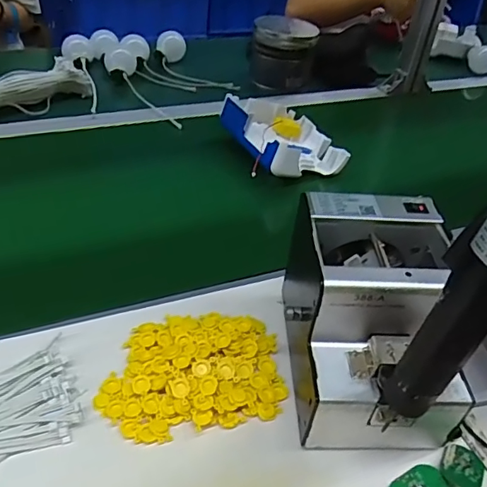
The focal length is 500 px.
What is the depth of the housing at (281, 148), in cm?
77.1
